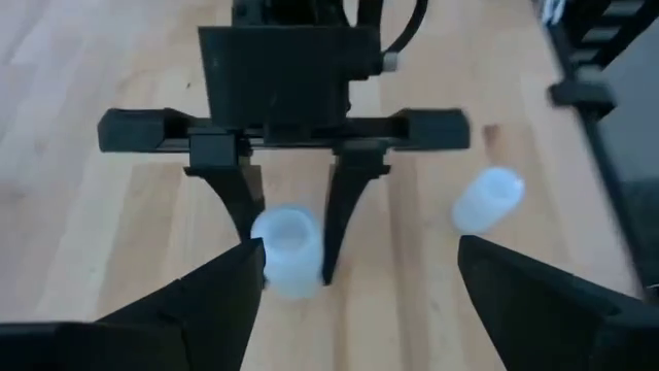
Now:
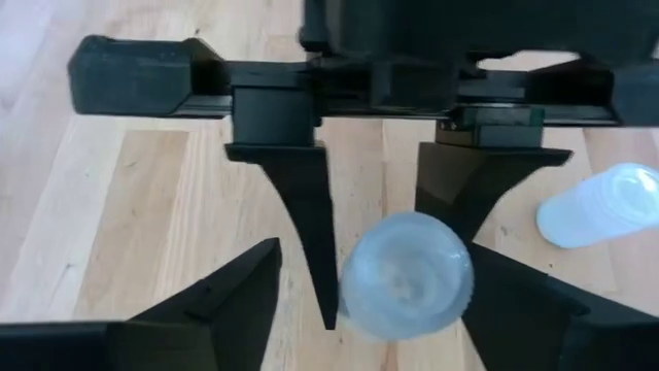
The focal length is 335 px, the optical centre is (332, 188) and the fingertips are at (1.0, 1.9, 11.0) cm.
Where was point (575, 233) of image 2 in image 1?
[472, 221]
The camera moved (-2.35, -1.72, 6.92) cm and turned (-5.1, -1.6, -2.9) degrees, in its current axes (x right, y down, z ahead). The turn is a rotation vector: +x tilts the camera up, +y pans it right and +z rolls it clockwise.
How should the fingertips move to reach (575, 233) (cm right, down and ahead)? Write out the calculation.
Same point in image 1: (472, 221)
Lens distortion: small
With the camera's turn undone = (472, 221) rotated by (5.1, 1.6, 2.9) degrees = (481, 199)
Parallax in x = 481 - 575 = -94 px
Pixels from centre = 481 - 332 = 149 px
Depth = (focal length * move right - pixels from centre * move ahead) / parallax = (335 * (-2.35) - 149 * 6.92) / (-94) = (-787.25 - 1031.08) / (-94) = -1818.33 / (-94) = 19.3 cm
Right of the camera: about 14.2 cm
Down from the camera: about 2.6 cm
From the fingertips = (right, down, depth) - fingertips = (14.2, 2.6, 19.3) - (1.0, 1.9, 11.0) = (13.2, 0.7, 8.3) cm
Between the fingers? no
